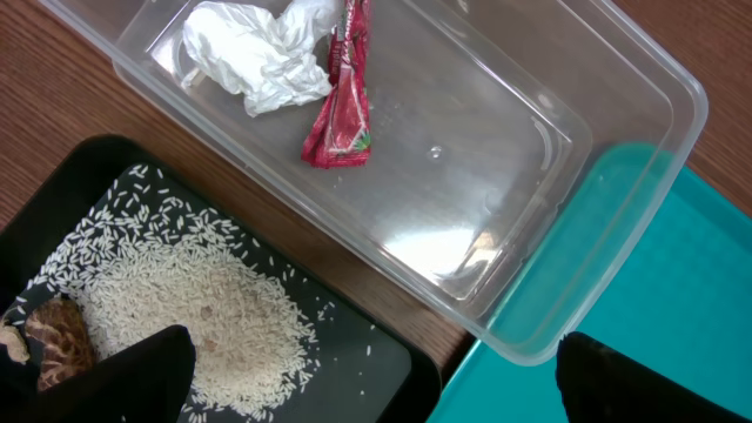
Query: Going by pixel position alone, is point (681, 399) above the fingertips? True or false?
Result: false
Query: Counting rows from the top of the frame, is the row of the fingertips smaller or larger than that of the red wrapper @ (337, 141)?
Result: larger
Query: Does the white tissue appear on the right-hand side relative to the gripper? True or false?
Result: false
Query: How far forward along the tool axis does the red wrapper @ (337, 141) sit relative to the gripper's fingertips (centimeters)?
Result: 18.0 centimeters
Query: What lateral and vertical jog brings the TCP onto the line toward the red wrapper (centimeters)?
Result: 2.6 centimeters to the left, then 0.3 centimeters up
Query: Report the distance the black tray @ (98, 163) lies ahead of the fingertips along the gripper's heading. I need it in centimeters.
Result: 15.8 centimeters
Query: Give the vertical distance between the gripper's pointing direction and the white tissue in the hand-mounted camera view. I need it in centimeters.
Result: 6.1 centimeters up
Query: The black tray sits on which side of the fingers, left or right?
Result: left
